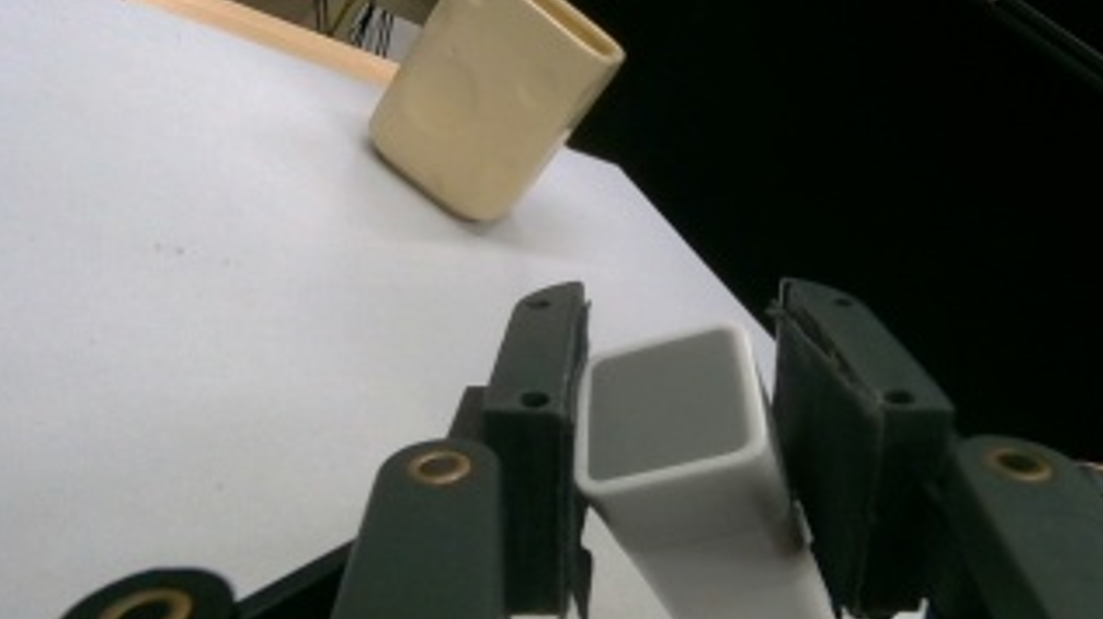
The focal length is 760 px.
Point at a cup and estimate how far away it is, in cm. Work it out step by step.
Location: (509, 64)
Endpoints: (419, 39), (558, 144)
Size in the image = sqrt((558 - 419)^2 + (144 - 39)^2) = 174 px
True size: about 8.1 cm
Distance from the camera = focal length * true size / size in the image = 760 * 8.1 / 174 = 35.4 cm
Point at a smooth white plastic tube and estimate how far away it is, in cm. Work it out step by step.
Location: (680, 474)
Endpoints: (633, 559), (789, 499)
Size in the image = sqrt((789 - 633)^2 + (559 - 499)^2) = 167 px
True size: about 1.9 cm
Distance from the camera = focal length * true size / size in the image = 760 * 1.9 / 167 = 8.6 cm
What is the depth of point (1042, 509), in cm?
6.3
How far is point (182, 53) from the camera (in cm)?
33.8
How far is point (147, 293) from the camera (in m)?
0.222
